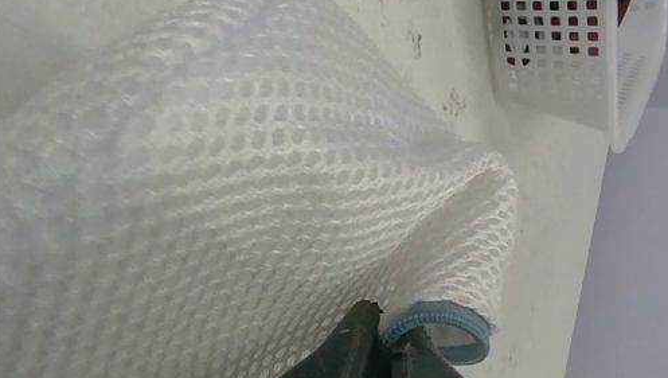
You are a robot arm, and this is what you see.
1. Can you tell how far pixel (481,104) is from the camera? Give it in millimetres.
465 mm
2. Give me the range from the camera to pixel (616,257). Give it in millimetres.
853 mm
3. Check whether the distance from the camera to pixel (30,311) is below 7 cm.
no
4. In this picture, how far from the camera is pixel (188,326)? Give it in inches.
6.0 in
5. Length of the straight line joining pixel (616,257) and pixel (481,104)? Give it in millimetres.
532 mm
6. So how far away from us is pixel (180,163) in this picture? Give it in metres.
0.140 m
